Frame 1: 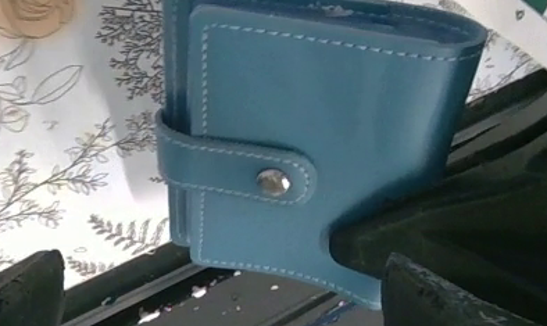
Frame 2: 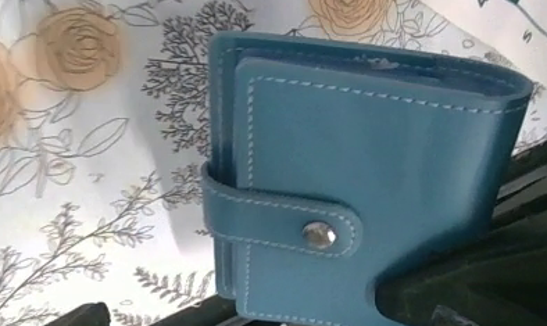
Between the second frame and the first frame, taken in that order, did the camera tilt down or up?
down
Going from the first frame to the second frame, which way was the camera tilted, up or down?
up
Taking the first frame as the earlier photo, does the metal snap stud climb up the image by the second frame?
no
